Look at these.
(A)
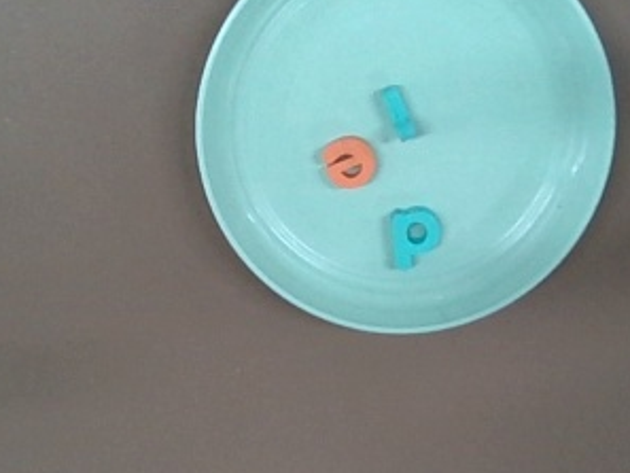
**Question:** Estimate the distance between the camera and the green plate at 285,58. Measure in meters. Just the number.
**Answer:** 0.402

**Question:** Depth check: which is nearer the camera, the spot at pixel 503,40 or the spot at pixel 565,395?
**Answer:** spot at pixel 503,40

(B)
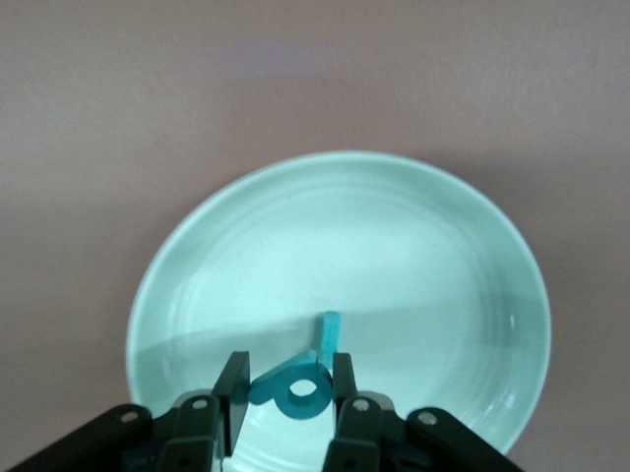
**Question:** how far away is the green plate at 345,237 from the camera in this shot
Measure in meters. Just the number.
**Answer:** 0.186

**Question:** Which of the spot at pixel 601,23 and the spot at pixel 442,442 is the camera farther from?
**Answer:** spot at pixel 601,23

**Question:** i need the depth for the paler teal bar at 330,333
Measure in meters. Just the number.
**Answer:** 0.189

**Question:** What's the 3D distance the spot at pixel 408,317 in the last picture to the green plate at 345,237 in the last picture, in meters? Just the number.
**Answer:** 0.055

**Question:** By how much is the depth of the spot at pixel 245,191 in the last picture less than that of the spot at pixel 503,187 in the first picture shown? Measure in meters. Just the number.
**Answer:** 0.259

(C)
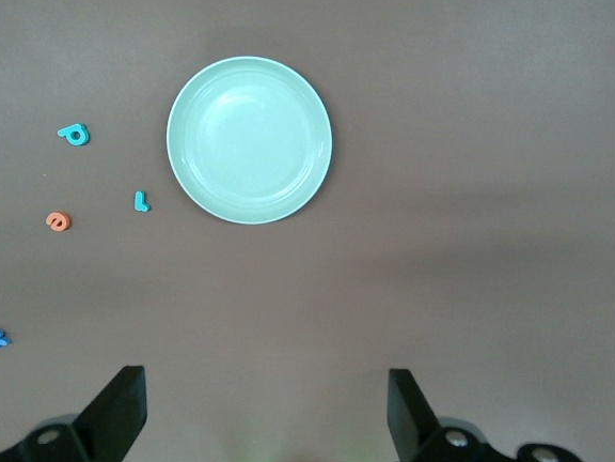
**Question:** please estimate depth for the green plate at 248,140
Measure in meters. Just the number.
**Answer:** 0.515

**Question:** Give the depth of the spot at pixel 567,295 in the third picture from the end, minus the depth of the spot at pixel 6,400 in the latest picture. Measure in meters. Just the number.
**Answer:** -0.181

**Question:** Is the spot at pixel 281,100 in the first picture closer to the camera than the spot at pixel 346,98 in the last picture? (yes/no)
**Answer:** yes

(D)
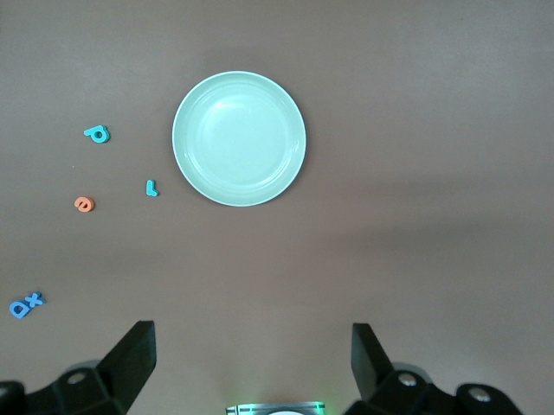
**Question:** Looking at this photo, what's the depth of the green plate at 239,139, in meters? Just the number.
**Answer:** 0.519

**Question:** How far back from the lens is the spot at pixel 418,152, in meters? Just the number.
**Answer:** 0.530

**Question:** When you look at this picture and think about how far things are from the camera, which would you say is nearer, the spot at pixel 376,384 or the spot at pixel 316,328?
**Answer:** spot at pixel 376,384

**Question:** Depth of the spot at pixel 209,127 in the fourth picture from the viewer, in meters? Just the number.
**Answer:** 0.512

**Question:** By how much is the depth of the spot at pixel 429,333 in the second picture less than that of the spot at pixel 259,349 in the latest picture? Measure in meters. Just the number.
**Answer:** 0.426

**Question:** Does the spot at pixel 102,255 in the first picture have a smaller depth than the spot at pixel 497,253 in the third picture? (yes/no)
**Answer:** yes

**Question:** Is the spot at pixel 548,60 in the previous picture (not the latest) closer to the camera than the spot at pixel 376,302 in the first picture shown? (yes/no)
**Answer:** no

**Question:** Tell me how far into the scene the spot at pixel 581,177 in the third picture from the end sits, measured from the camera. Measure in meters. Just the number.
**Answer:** 0.192

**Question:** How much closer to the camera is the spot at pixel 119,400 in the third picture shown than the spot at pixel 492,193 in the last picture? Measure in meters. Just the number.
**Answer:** 0.422

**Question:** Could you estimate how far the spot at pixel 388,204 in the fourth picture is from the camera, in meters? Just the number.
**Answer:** 0.552

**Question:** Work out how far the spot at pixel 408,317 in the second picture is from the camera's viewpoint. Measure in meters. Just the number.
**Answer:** 0.198

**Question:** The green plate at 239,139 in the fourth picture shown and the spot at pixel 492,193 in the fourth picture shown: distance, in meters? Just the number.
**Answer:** 0.422

